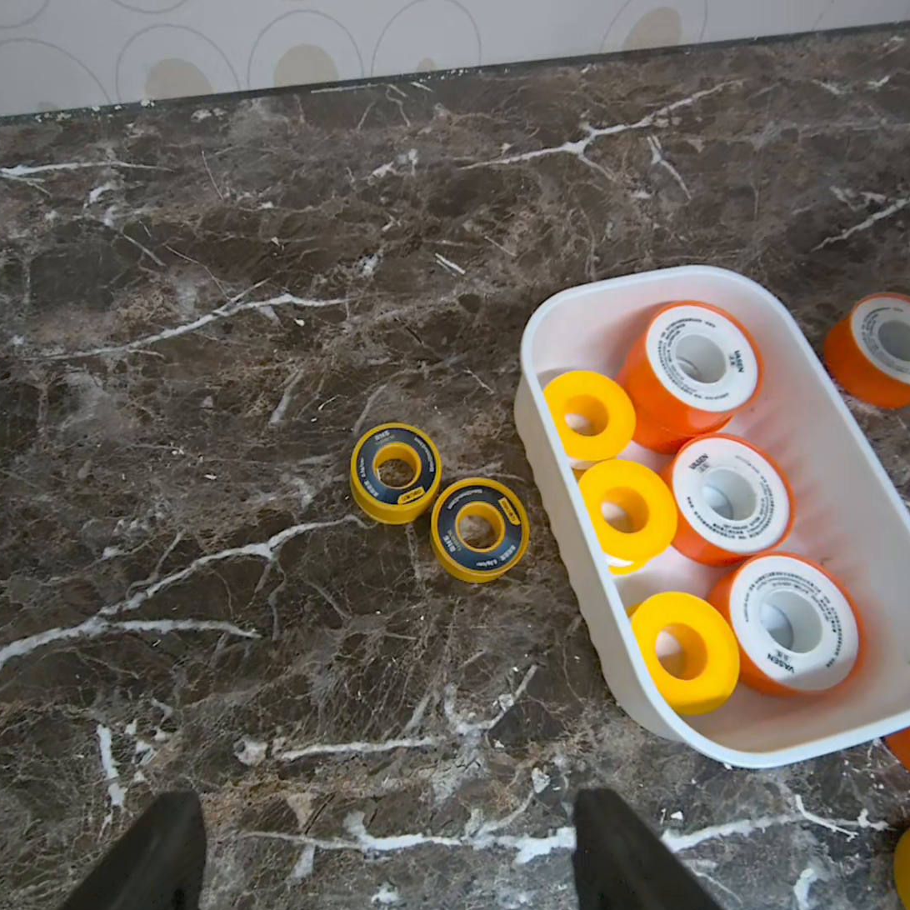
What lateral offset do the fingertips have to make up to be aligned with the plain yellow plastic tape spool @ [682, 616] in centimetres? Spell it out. sixteen centimetres right
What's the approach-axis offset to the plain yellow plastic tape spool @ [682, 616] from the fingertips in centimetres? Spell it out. eighteen centimetres
